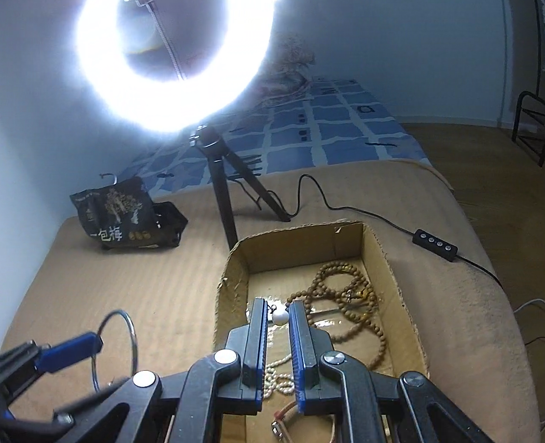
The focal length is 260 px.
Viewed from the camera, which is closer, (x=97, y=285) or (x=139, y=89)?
(x=139, y=89)

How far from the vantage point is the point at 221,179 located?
1.148 feet

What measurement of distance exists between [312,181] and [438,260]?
28.5 cm

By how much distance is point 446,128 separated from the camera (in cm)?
135.4

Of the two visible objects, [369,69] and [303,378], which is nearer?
[303,378]

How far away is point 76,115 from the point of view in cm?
66.2

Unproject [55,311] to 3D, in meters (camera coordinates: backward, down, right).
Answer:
(-0.373, 0.176, -0.446)

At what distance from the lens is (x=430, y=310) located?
10.09 inches

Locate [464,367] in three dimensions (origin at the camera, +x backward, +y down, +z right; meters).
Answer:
(-0.191, 0.153, 0.209)

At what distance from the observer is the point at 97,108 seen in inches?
30.09

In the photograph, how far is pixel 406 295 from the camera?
282mm

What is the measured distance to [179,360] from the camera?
0.907 feet

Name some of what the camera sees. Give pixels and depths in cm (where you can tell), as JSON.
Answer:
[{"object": "long brown bead string", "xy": [350, 295]}, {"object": "black printed bag", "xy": [127, 214], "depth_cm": 42.1}, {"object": "black tripod", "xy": [225, 197], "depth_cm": 35.8}, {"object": "ring lamp", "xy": [174, 36]}, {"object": "small white pearl bead", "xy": [280, 317]}, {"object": "buckle", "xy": [306, 435], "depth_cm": 18.2}]

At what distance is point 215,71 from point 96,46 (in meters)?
0.188

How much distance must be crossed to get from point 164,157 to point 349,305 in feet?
2.686

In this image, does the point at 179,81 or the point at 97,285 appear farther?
the point at 97,285

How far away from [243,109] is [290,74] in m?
0.256

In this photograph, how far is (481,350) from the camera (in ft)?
0.648
